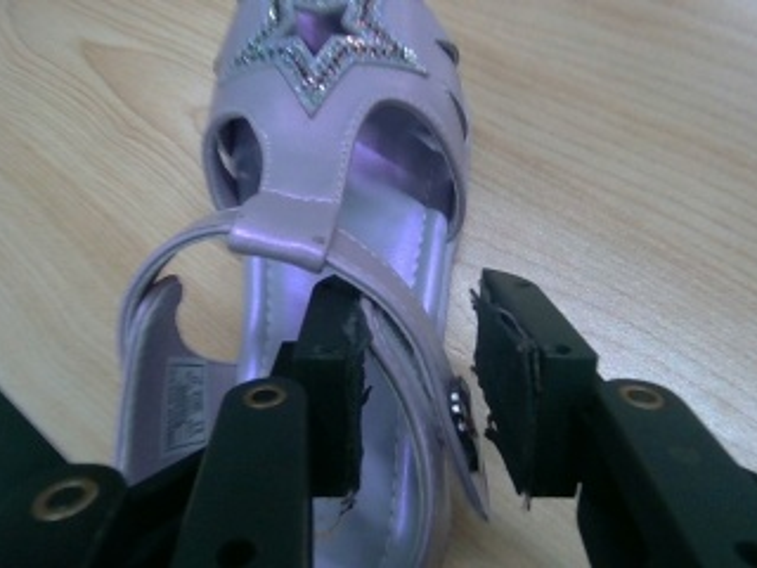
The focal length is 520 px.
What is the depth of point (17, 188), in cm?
17.3
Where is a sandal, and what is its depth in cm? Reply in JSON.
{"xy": [339, 147], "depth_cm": 10.6}
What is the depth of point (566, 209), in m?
0.15
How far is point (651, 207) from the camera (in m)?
0.15
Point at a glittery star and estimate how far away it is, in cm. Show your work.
Position in the image: (320, 36)
Opposite edges: (235, 57), (415, 57)
Apparent size = 415 - 235 = 180 px
Real size ≈ 4.2 cm
Depth = focal length × real size / apparent size = 520 × 4.2 / 180 = 12.1 cm
